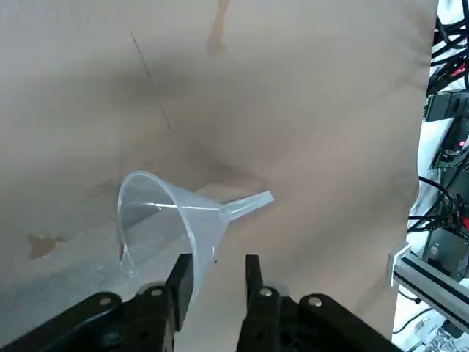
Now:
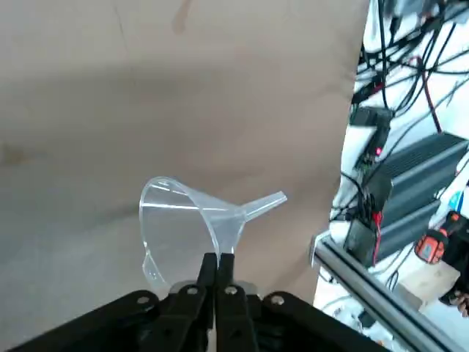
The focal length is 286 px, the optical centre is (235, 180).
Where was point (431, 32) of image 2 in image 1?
out of view
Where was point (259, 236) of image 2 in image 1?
[330, 267]
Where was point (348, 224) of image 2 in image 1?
[428, 231]
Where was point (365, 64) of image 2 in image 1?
[442, 42]
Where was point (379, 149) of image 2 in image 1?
[462, 142]
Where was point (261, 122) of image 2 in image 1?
[323, 140]
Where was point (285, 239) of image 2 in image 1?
[360, 264]
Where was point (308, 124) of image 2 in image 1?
[377, 130]
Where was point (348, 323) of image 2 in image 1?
[433, 335]
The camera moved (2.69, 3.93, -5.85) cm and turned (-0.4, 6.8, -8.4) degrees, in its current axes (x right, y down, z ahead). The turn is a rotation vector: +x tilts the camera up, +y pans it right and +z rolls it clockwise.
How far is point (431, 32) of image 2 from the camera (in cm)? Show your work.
In image 1: out of view, so can't triangulate
Estimated depth ≈ 42.6 cm
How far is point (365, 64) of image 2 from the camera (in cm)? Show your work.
In image 1: (442, 42)
Lens distortion: small
Without the rotation = (442, 42) rotated by (0.4, -6.8, 8.4) degrees = (411, 77)
Parallax in x = 411 − 365 = 46 px
Pixels from centre = 411 − 235 = 176 px
Depth = (focal length × move right − pixels from centre × move ahead) ÷ parallax = (286 × 2.69 − 176 × (-5.85)) ÷ 46 = (769.34 − (-1029.6)) ÷ 46 = 1798.94 ÷ 46 = 39.1 cm
